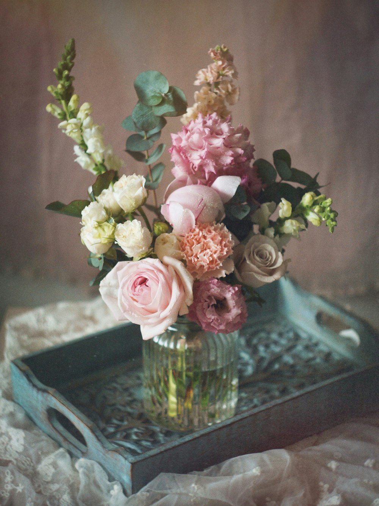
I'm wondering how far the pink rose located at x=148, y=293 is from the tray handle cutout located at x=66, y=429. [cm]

24.6 cm.

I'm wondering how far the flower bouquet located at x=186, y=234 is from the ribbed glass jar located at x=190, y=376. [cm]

18.2 cm.

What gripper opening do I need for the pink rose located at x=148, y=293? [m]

0.091 m.

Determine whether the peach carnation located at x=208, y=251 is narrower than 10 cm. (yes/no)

Yes.

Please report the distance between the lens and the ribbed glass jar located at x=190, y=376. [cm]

93.1 cm.

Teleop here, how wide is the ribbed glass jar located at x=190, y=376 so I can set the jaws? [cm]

10.8 cm.

